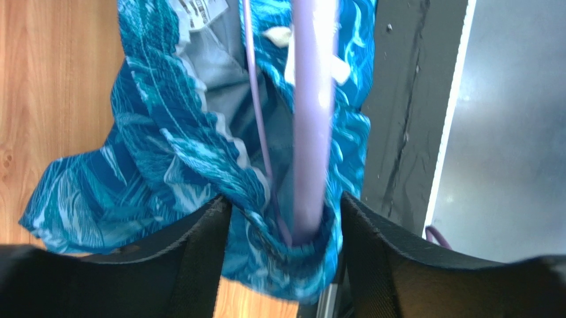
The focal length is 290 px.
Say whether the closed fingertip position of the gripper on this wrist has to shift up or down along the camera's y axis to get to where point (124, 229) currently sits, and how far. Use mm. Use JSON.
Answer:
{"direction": "down", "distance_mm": 35}

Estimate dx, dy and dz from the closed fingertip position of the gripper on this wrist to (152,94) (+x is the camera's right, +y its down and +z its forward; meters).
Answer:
(-0.078, -0.059, 0.018)

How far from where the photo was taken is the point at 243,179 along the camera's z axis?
0.157m

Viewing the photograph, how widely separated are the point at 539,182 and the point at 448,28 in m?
0.276

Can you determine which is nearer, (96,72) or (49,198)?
(49,198)

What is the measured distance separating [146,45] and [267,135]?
88mm

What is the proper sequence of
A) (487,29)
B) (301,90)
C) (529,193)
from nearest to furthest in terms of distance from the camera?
(301,90) < (487,29) < (529,193)

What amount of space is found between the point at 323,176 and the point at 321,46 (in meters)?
0.051

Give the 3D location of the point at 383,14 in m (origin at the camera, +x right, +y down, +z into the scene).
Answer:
(0.103, -0.157, 0.303)

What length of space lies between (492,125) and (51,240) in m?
0.484

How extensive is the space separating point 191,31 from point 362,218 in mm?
154

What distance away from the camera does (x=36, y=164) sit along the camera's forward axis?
0.762 feet

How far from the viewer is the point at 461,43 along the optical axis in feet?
1.100

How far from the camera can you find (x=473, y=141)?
366 mm

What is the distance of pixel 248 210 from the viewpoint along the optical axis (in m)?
0.138

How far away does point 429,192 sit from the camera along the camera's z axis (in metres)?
0.357

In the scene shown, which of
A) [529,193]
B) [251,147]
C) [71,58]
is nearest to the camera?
[251,147]

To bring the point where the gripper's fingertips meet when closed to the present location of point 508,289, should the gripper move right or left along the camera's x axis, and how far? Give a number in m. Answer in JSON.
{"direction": "right", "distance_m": 0.025}

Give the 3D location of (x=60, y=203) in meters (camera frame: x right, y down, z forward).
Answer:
(-0.167, 0.031, 0.210)

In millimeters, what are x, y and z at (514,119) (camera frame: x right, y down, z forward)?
(306, -58, 382)

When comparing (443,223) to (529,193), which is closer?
(443,223)

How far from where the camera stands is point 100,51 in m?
0.233

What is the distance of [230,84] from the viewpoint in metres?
0.189

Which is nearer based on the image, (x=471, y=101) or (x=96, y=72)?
(x=96, y=72)

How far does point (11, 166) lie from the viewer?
22.8 centimetres

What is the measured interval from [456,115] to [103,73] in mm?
379

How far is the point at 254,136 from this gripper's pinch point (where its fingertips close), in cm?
5.0
